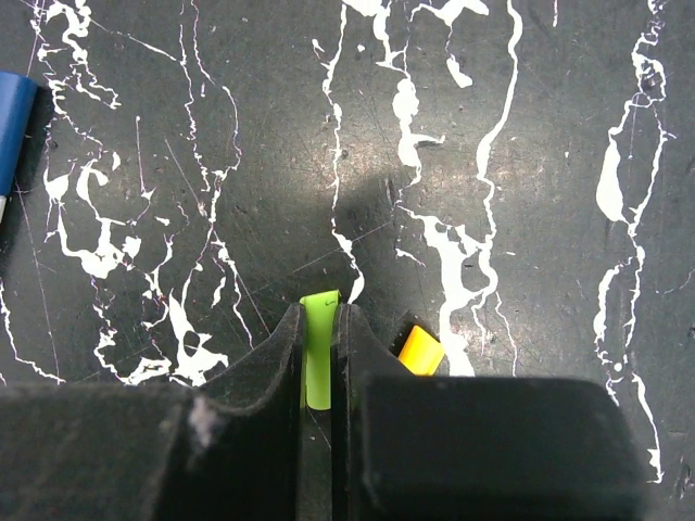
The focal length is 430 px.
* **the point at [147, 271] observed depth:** 156 mm.
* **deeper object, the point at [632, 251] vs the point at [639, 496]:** The point at [632, 251].
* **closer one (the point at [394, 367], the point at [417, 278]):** The point at [394, 367].
